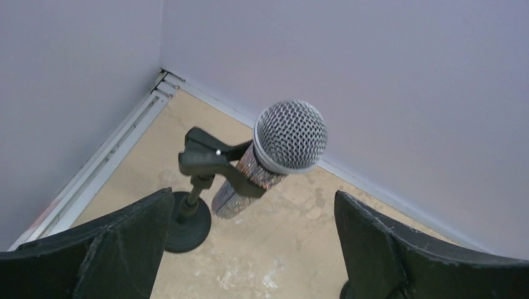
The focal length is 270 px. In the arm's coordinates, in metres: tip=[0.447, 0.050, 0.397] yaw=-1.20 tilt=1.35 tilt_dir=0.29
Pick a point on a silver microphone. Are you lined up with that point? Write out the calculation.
Silver microphone: at (283, 152)
Spot straight below the gripper: (188, 263)
Offset right in the picture ≈ 0.018 m
Offset up in the picture ≈ 0.030 m
Picture right, in the arm's axes = (cos(yaw), sin(yaw)) = (cos(-1.20), sin(-1.20)) = (0.362, -0.932)
Picture up, in the arm's axes = (-sin(yaw), cos(yaw)) = (0.932, 0.362)
Move = offset right × picture right + offset up × picture up = 0.018 × (0.362, -0.932) + 0.030 × (0.932, 0.362) = (0.034, -0.006) m
Target = tip + move = (0.447, 0.050) + (0.034, -0.006) = (0.481, 0.044) m
Distance to move = √(0.034² + (-0.006)²) = 0.035 m
Lined up (within 0.02 m)? 0.035 ≥ 0.02, so no
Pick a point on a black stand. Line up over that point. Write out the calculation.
Black stand: at (206, 157)
Spot straight below the gripper: (188, 263)
Offset right in the picture ≈ -0.021 m (as if seen from straight overhead; perspective puts the point's pixel right of the landing spot)
Offset up in the picture ≈ 0.052 m
Picture right, in the arm's axes = (cos(yaw), sin(yaw)) = (cos(-1.20), sin(-1.20)) = (0.362, -0.932)
Picture up, in the arm's axes = (-sin(yaw), cos(yaw)) = (0.932, 0.362)
Move = offset right × picture right + offset up × picture up = -0.021 × (0.362, -0.932) + 0.052 × (0.932, 0.362) = (0.041, 0.038) m
Target = tip + move = (0.447, 0.050) + (0.041, 0.038) = (0.488, 0.088) m
Distance to move = √(0.041² + 0.038²) = 0.056 m
Lined up already (within 0.02 m)? 0.056 ≥ 0.02, so no
